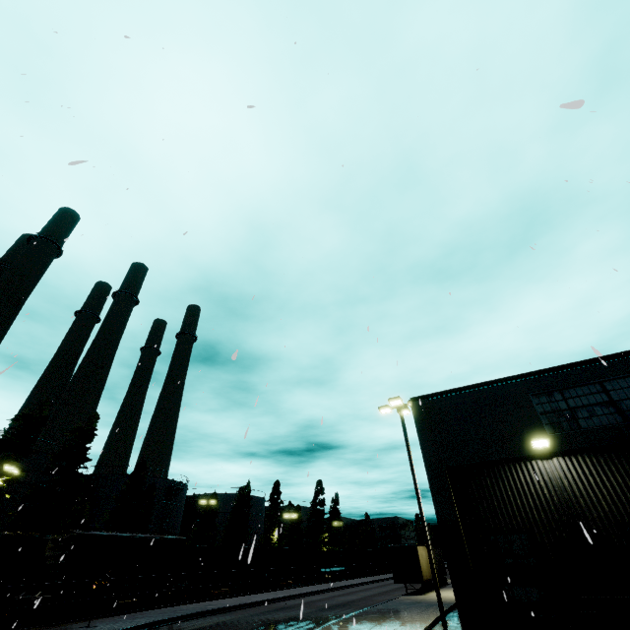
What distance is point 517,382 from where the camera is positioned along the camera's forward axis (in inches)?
464

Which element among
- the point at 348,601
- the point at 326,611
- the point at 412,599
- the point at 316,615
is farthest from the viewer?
the point at 348,601

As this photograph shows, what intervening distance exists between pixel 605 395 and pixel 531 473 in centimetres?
367

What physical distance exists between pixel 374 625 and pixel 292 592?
25.7 metres

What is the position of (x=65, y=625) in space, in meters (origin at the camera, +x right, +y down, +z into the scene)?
(-16.36, 20.37, 20.66)

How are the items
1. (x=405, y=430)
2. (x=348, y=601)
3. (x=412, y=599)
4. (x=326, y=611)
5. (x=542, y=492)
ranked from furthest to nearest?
(x=348, y=601) > (x=412, y=599) > (x=326, y=611) > (x=405, y=430) > (x=542, y=492)

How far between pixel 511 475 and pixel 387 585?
46.6m

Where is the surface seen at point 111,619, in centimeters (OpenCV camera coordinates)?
(-1376, 2063, 2133)

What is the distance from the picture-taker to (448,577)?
55406 mm

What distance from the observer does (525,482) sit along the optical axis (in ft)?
33.2

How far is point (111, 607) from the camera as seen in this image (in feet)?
90.4

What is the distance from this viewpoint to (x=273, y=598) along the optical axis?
29.5m

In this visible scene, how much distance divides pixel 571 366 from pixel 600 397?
47.5 inches

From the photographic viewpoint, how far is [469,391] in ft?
40.6

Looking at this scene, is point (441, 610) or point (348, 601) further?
point (348, 601)

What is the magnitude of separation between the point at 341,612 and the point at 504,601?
1830 centimetres

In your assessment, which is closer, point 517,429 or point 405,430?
point 517,429

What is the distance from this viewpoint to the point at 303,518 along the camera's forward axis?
76625mm

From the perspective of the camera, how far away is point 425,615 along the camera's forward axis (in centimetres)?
1764

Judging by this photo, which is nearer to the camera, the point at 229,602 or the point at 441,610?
the point at 441,610

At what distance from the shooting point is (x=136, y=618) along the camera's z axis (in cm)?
2125

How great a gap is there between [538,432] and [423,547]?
93.9 ft

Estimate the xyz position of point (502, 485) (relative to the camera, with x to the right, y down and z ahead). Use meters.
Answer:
(6.16, 5.61, 10.35)
